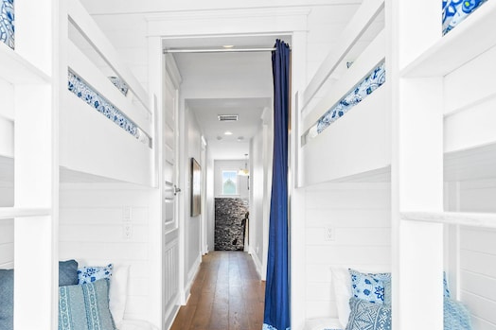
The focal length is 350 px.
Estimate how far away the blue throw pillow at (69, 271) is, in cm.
208.8
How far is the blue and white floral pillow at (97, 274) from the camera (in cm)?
220.5
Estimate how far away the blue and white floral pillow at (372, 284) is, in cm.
207.6
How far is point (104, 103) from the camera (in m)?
1.45
